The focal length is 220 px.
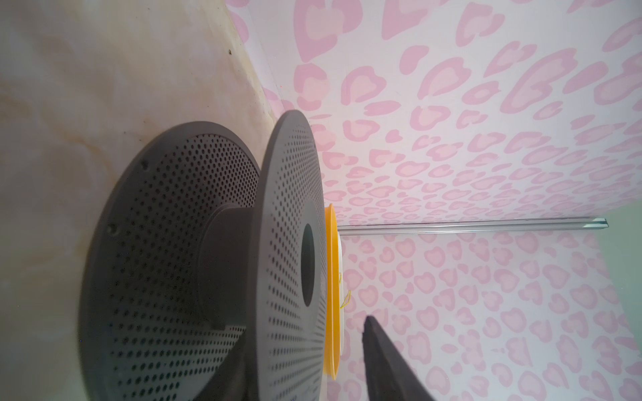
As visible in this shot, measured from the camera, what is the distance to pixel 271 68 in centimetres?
28.6

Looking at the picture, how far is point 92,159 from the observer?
3.40 inches

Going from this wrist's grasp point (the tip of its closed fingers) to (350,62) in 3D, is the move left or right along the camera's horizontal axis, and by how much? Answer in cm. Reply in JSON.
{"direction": "right", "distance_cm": 4.8}

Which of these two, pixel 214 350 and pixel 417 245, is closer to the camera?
pixel 214 350

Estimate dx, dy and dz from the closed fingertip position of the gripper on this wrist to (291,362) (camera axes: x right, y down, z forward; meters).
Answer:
(-0.009, 0.019, 0.010)

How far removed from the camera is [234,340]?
0.178 metres

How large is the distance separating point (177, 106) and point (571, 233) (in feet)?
3.947

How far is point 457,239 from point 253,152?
88.1 centimetres

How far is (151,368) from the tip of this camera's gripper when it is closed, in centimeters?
7.9

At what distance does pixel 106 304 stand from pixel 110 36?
0.103 meters

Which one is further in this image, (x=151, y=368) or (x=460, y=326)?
(x=460, y=326)

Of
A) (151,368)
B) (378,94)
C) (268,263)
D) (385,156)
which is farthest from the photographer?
(385,156)

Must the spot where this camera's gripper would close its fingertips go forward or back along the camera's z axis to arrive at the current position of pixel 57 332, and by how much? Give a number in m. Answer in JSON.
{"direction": "back", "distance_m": 0.020}

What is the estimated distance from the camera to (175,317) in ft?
0.394

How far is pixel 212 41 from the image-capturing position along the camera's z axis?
17.1cm

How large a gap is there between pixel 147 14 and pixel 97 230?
10.3cm

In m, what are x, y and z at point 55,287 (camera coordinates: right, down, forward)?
(-0.084, 0.027, 0.074)

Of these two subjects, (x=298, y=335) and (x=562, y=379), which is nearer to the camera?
(x=298, y=335)

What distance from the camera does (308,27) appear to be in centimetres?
24.3

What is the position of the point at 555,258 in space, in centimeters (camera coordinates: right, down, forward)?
(84.1, 18.5, 77.5)

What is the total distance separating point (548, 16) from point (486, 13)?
6.8cm

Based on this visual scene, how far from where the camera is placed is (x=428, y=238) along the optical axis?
33.96 inches

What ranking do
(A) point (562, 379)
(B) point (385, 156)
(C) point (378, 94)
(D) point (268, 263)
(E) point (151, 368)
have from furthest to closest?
1. (A) point (562, 379)
2. (B) point (385, 156)
3. (C) point (378, 94)
4. (E) point (151, 368)
5. (D) point (268, 263)

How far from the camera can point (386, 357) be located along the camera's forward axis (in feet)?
0.225

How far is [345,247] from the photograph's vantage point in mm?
903

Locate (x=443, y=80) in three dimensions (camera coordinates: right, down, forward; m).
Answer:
(0.178, -0.153, 0.305)

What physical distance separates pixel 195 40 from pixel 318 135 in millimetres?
271
